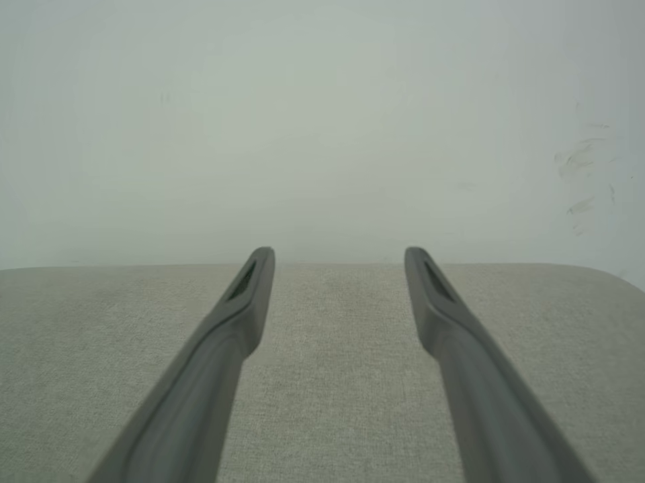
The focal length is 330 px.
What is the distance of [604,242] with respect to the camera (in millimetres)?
583

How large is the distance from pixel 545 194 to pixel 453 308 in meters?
0.618

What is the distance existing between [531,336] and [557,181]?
1.237ft

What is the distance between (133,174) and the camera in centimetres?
66.6

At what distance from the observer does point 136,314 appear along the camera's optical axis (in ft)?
1.284

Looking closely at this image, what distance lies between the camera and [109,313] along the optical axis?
39.7cm

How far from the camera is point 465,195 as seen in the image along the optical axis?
58.6cm

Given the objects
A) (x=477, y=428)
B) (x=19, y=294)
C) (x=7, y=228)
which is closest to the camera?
(x=477, y=428)

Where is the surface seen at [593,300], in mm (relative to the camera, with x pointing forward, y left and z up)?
(361, -315, -69)

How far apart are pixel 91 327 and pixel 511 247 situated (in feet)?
2.215

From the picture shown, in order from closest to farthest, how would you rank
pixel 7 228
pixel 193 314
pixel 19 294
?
pixel 193 314, pixel 19 294, pixel 7 228

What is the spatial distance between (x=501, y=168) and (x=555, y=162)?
9.0 centimetres

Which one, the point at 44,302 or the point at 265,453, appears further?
the point at 44,302

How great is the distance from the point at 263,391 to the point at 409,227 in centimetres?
44.2

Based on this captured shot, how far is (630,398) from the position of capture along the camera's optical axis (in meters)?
0.241

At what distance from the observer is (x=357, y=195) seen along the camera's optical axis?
0.616m

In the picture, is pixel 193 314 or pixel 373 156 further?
pixel 373 156

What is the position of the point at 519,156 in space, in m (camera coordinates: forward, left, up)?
(0.547, -0.340, 0.147)

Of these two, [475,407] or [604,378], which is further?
[604,378]

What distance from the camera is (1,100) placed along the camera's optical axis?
0.639 m

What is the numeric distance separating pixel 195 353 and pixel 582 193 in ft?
2.286

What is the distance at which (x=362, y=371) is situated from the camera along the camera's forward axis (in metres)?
0.285

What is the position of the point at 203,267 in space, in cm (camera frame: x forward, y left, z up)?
(51.3, 18.2, -4.1)
